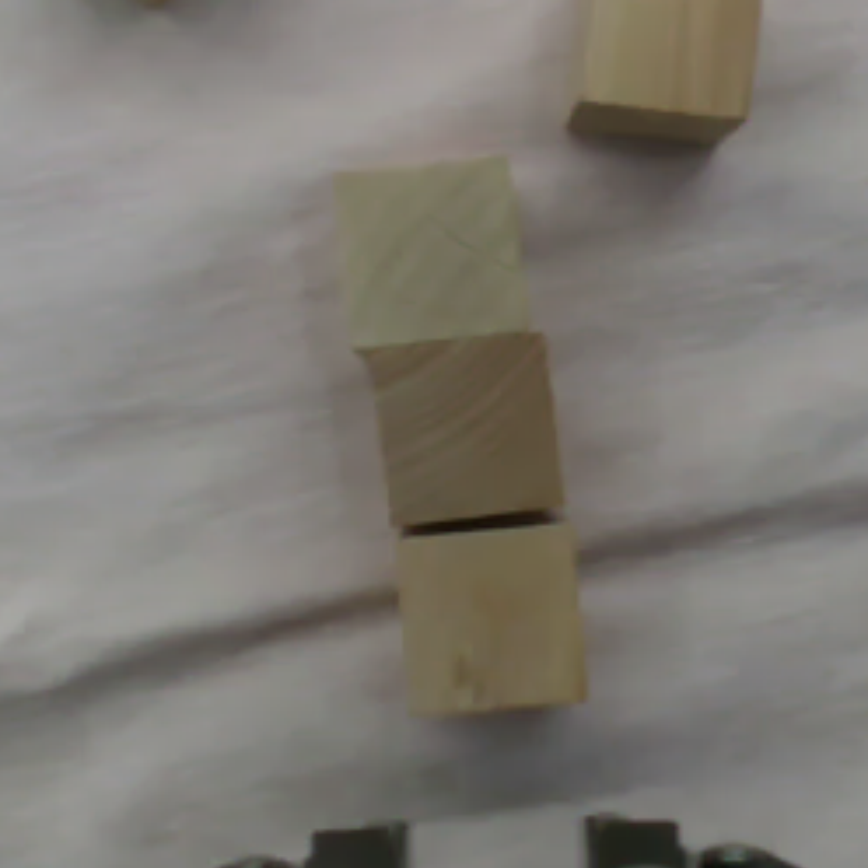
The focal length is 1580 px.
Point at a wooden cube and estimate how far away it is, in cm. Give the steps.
Position in the image: (488, 582)
Edges: (402, 629), (580, 611)
Size in the image = sqrt((580 - 402)**2 + (629 - 611)**2) = 179 px
Actual size ~ 3.0 cm
Distance from the camera = focal length * actual size / size in the image = 1580 * 3.0 / 179 = 26.5 cm
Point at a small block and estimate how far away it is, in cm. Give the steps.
Position in the image: (432, 225)
Edges: (344, 263), (518, 244)
Size in the image = sqrt((518 - 344)**2 + (263 - 244)**2) = 175 px
Actual size ~ 2.9 cm
Distance from the camera = focal length * actual size / size in the image = 1580 * 2.9 / 175 = 26.2 cm
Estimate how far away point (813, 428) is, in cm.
29.2
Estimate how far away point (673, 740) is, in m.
0.291
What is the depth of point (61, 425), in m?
0.288
